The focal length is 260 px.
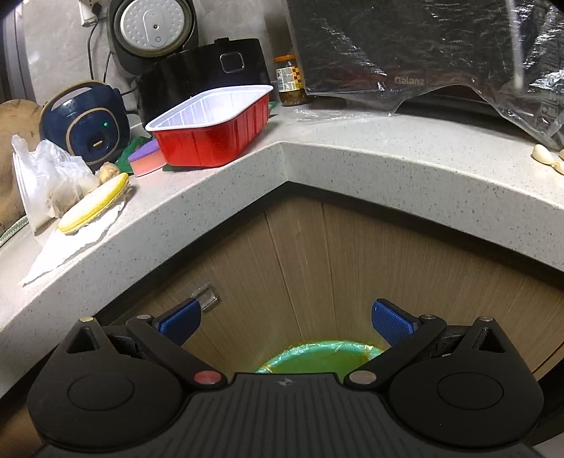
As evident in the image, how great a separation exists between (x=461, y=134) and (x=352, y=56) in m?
0.21

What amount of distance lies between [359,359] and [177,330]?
17.34 inches

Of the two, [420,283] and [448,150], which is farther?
[420,283]

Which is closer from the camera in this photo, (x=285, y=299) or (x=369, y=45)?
(x=369, y=45)

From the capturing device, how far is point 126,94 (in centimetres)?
58.9

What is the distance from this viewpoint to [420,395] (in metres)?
0.05

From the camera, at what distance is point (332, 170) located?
0.27m

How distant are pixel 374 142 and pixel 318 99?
0.36 m

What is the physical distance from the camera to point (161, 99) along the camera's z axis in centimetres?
43.3

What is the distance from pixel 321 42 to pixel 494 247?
1.283 ft

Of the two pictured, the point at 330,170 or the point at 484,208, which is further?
the point at 330,170

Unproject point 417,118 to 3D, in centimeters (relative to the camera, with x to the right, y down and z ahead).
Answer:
(18.8, -17.3, 31.3)

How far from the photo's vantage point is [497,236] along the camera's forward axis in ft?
0.56

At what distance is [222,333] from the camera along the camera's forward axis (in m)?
0.36

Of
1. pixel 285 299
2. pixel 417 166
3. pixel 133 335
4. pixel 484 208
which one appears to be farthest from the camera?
pixel 285 299

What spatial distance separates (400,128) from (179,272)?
318 mm

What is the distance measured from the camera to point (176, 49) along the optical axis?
0.57m

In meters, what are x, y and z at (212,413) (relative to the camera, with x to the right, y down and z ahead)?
(-0.015, 0.037, 0.045)

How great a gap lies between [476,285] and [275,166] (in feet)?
0.90

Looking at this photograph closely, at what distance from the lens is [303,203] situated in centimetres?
36.6

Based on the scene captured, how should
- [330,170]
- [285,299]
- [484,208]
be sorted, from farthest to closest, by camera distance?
[285,299]
[330,170]
[484,208]

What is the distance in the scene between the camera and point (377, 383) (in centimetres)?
5.6

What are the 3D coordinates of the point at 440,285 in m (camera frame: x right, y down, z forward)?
(0.181, 0.053, 0.267)
